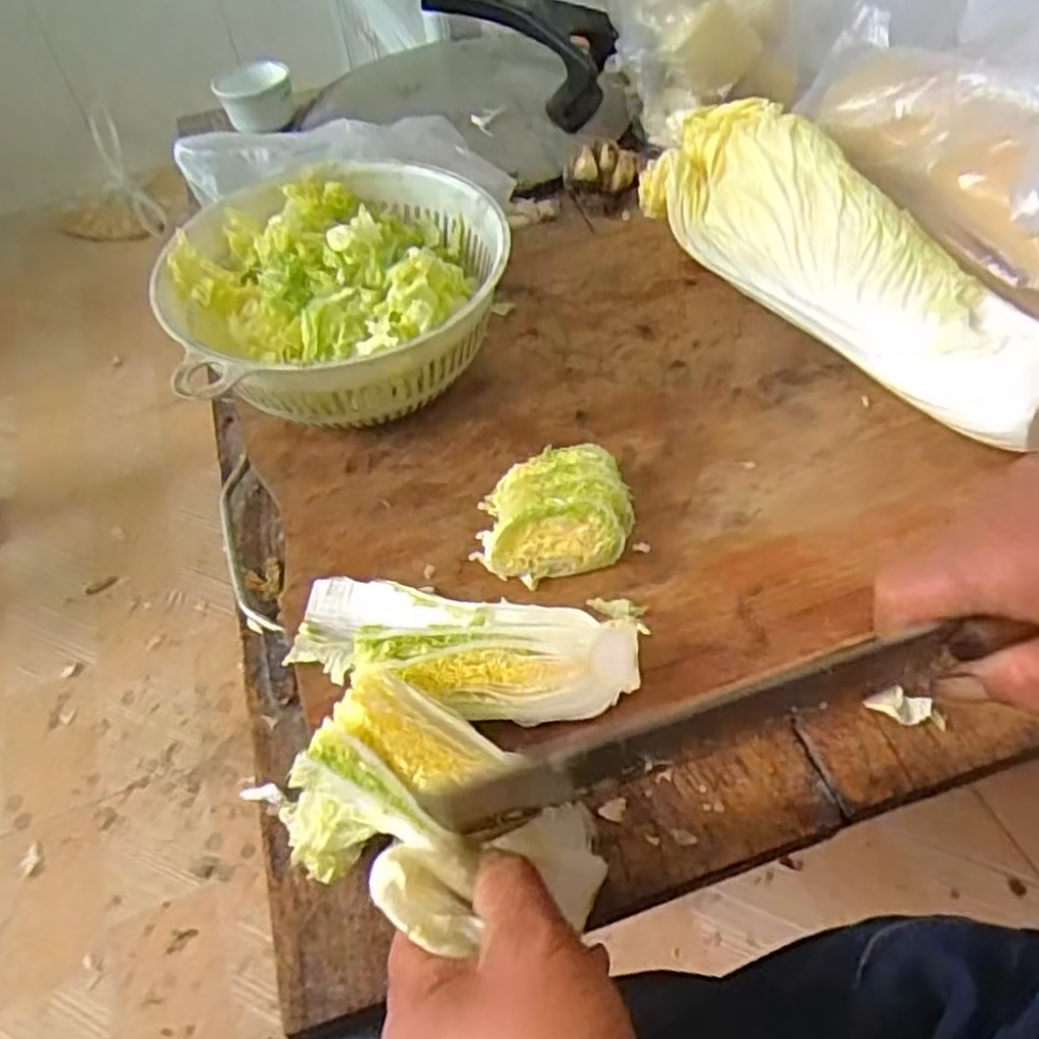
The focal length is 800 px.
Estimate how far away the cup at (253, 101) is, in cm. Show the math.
Edge pixels: (211, 91), (292, 91)
True span ≈ 8.4 cm
Span in the image = 292 - 211 = 81 px
Distance from the camera = focal length · true span / span in the image = 800 · 8.4 / 81 = 83.0 cm
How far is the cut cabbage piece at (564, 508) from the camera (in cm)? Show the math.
Edge pixels: (479, 509), (634, 509)
True span ≈ 8.2 cm
Span in the image = 634 - 479 = 155 px
Distance from the camera = focal length · true span / span in the image = 800 · 8.2 / 155 = 42.3 cm
